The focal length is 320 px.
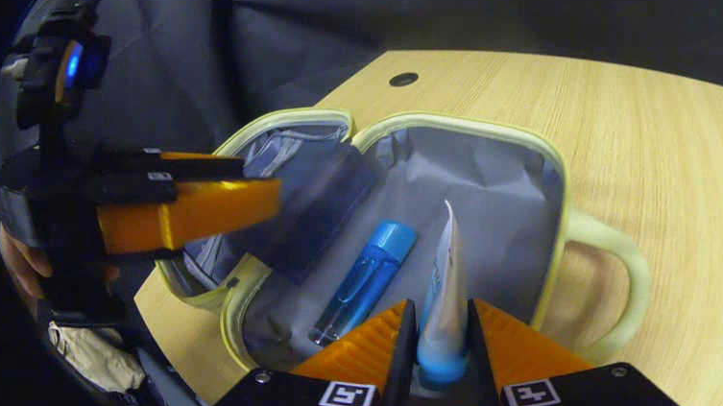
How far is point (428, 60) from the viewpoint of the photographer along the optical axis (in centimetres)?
55.8

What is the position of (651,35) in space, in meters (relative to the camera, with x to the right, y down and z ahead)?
(0.413, -0.278, 0.238)

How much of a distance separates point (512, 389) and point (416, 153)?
308 millimetres

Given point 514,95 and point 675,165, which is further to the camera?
point 514,95

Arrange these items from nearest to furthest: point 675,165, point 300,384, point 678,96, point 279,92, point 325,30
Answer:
point 300,384, point 675,165, point 678,96, point 325,30, point 279,92

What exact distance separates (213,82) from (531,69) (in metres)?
0.81

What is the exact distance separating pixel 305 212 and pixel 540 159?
21.7 centimetres

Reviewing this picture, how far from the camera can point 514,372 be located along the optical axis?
7.6 cm

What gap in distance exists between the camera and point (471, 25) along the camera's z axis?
1.454ft

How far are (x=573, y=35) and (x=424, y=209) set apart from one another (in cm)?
40.8

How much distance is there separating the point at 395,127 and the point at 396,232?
135 mm

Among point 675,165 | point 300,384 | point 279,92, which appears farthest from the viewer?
point 279,92

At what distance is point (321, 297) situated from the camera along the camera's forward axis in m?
0.28

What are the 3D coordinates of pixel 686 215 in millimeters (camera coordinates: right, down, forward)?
(315, 28, 181)

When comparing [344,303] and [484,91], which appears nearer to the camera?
[344,303]

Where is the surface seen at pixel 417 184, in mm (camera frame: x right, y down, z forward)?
(61, -22, 336)

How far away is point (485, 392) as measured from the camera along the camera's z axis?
73 millimetres

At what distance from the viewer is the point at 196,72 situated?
700 millimetres

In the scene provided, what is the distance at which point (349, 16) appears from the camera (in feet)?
1.87

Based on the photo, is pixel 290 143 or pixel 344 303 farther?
pixel 290 143

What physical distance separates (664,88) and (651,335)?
1.406ft

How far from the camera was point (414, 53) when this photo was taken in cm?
60.7

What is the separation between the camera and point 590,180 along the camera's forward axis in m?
0.26
